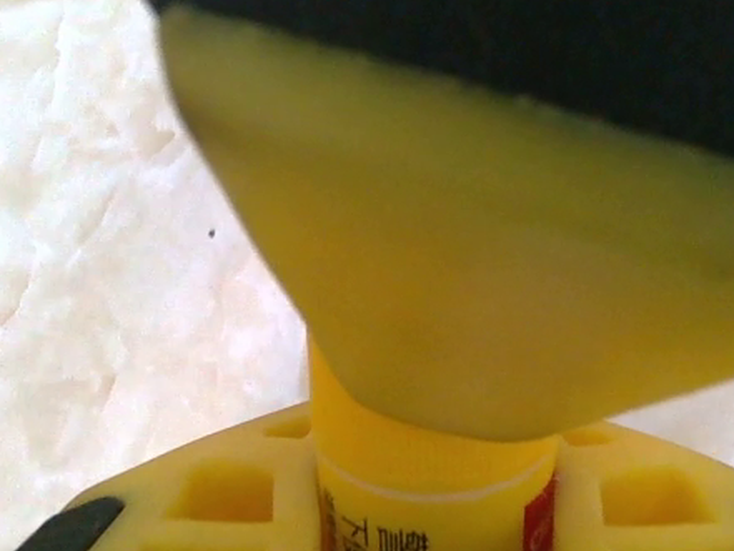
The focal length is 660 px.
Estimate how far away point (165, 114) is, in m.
0.240
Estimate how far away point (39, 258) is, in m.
0.229
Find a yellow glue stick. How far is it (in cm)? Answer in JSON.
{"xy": [425, 508], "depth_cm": 5.9}
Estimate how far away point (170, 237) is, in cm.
23.0
